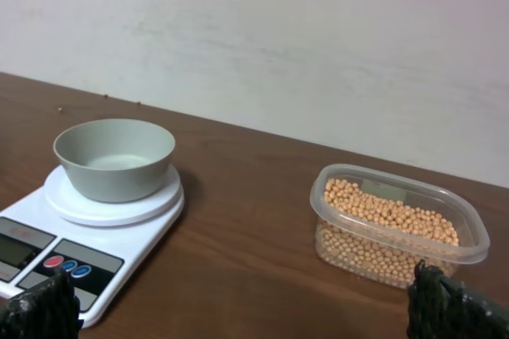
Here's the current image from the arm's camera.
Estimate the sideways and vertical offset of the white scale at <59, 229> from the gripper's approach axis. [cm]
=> It's 16.8 cm left and 9.7 cm down.
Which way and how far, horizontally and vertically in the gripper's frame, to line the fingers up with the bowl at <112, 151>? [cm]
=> Move 14.8 cm left and 5.6 cm down.
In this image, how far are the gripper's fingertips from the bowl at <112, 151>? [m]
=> Close to 0.339 m.
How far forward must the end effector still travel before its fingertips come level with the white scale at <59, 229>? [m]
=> I'd say 0.194 m.
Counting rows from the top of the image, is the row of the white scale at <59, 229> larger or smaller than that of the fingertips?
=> The row number is smaller for the white scale at <59, 229>.
